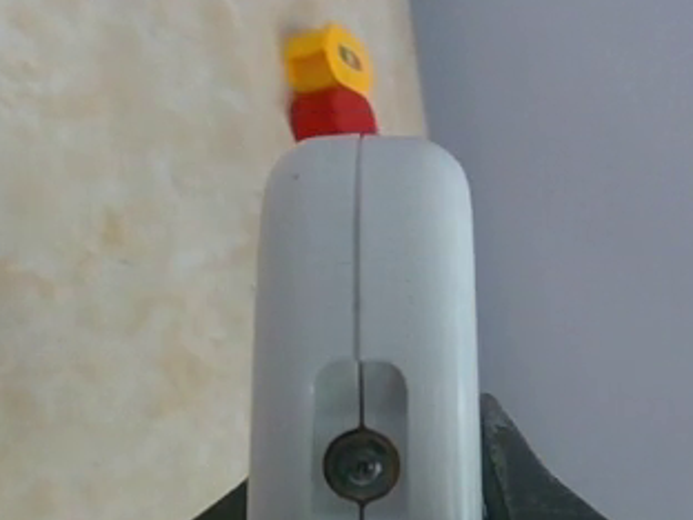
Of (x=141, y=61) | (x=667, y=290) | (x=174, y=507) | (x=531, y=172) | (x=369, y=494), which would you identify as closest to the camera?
(x=369, y=494)

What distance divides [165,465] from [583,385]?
478 mm

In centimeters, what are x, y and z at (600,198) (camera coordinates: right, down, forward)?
(21.9, -5.2, 81.7)

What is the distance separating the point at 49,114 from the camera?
412 mm

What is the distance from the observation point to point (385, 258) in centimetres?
6.8

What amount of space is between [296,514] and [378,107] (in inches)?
27.19

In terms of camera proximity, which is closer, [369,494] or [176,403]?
[369,494]

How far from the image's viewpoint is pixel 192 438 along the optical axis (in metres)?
0.463

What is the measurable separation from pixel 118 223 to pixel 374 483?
39.1 centimetres

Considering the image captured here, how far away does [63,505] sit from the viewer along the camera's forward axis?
38.1cm

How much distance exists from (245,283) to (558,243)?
39.0cm

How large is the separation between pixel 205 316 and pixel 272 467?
1.408 ft

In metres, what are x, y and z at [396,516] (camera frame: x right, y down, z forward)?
(0.003, 0.017, 0.063)

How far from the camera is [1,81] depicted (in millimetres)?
391

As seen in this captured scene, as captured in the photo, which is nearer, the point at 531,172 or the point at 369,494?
the point at 369,494

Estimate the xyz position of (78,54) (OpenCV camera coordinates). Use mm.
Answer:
(-118, -91, 436)

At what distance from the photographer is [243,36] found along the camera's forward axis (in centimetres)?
56.8

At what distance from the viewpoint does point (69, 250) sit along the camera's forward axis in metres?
0.409

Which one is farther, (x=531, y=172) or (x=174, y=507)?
(x=531, y=172)

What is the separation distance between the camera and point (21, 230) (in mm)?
387

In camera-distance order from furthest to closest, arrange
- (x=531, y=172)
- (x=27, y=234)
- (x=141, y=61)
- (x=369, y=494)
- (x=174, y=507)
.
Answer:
1. (x=531, y=172)
2. (x=141, y=61)
3. (x=174, y=507)
4. (x=27, y=234)
5. (x=369, y=494)

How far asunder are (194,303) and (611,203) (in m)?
0.455

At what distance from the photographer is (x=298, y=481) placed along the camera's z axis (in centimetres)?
6.5
